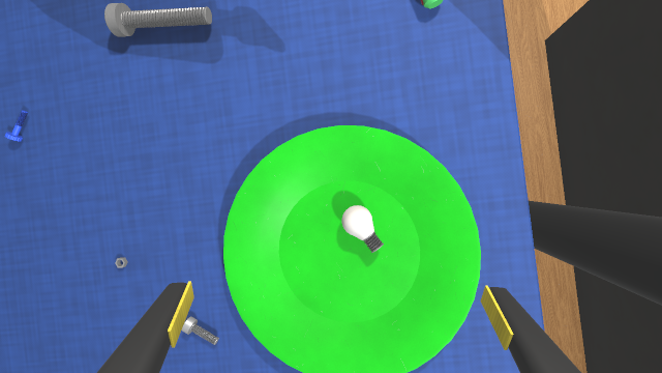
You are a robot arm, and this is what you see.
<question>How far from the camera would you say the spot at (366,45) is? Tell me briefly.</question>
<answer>It's roughly 360 mm from the lens.</answer>
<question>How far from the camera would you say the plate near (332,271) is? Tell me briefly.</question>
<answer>It's roughly 362 mm from the lens.</answer>
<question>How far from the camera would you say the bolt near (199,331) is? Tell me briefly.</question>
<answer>It's roughly 375 mm from the lens.</answer>
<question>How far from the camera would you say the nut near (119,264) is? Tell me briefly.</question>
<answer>It's roughly 397 mm from the lens.</answer>
